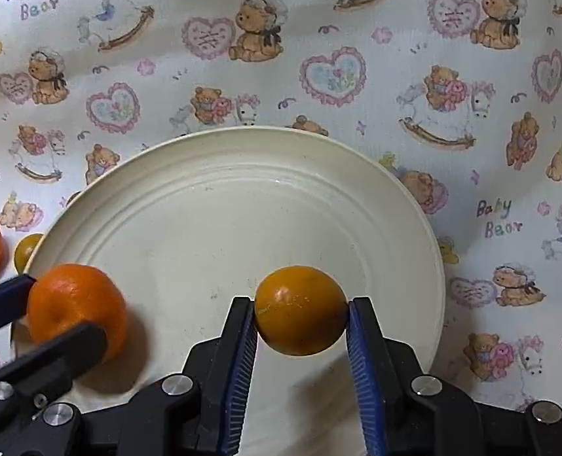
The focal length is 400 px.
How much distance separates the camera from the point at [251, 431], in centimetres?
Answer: The camera is 14.1 centimetres from the point at [251, 431].
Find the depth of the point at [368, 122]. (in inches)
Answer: It's about 8.5 inches away.
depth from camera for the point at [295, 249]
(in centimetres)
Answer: Maybe 19.3 centimetres.
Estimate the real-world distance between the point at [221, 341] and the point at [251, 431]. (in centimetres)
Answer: They're about 6.4 centimetres apart.
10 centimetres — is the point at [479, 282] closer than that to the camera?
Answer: No
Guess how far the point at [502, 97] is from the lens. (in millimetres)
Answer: Roughly 187 millimetres from the viewpoint.
